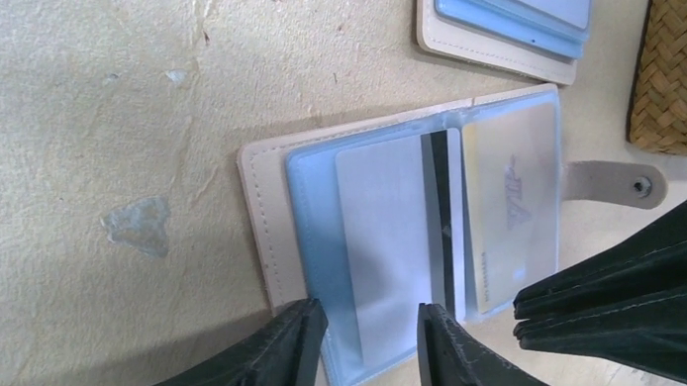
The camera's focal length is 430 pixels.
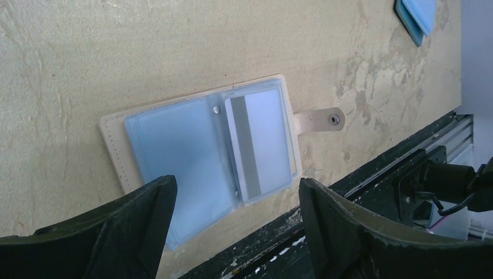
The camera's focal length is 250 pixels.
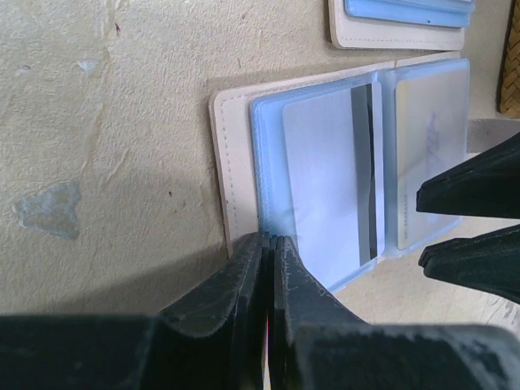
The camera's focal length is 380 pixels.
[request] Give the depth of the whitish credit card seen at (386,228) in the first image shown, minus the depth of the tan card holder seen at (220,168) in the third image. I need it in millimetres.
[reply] 25
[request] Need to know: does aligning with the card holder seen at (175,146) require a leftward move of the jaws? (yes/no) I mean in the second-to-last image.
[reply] Yes.
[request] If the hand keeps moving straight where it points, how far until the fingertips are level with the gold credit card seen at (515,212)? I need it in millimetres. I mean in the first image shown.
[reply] 61
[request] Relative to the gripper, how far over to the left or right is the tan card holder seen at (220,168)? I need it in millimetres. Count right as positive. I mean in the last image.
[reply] -17
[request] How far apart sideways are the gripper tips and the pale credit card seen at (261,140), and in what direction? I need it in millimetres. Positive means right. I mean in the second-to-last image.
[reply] 18
